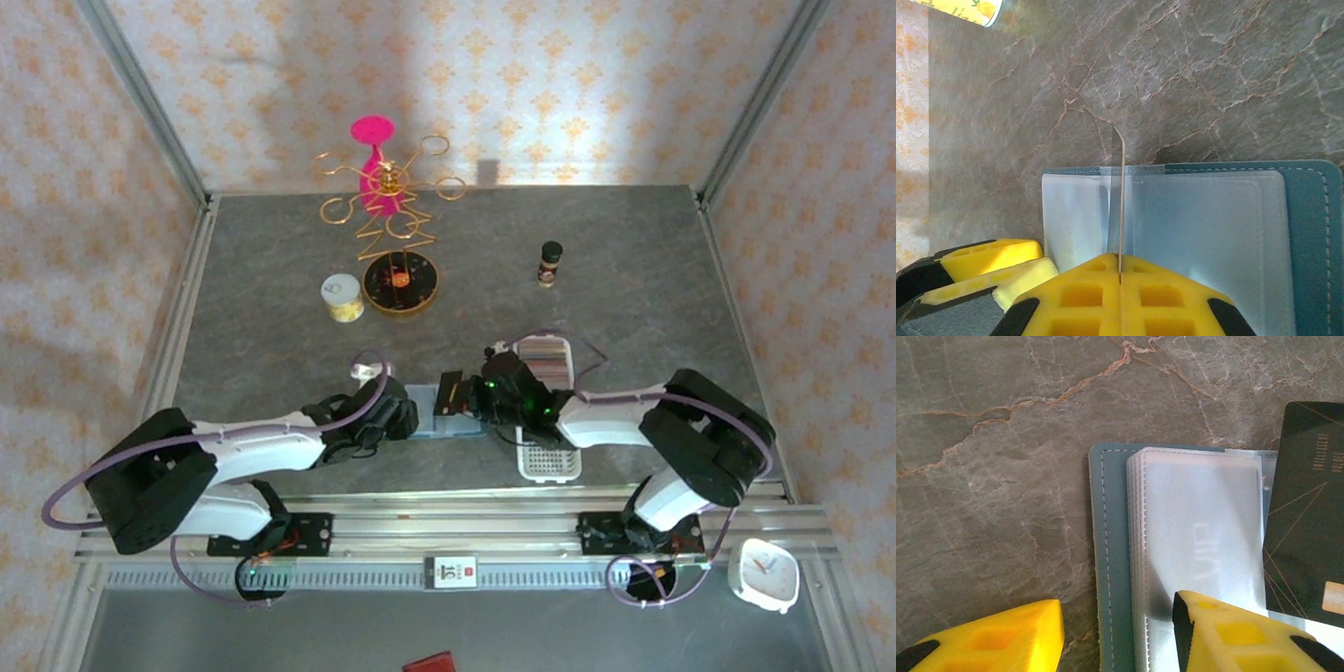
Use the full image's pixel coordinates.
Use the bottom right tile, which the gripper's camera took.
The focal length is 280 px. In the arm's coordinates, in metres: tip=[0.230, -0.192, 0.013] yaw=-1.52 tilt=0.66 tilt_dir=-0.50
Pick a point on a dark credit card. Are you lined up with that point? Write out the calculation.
Dark credit card: pixel (1309, 518)
Spot straight below the gripper: (1116, 604)
Error right in the image ≈ 0.072 m
Error up in the image ≈ 0.029 m
Image right, in the arm's axes = (cos(yaw), sin(yaw)) = (cos(-1.52), sin(-1.52)) = (0.051, -0.999)
Image up, in the arm's axes = (-sin(yaw), cos(yaw)) = (0.999, 0.051)
Move = error right × image right + error up × image up = 0.072 × (0.051, -0.999) + 0.029 × (0.999, 0.051) = (0.033, -0.070) m
New position = tip + move = (0.230, -0.192) + (0.033, -0.070) = (0.263, -0.262) m
Length of the move = √(0.033² + (-0.070)²) = 0.077 m
Lined up (within 0.02 m)? 0.077 ≥ 0.02, so no
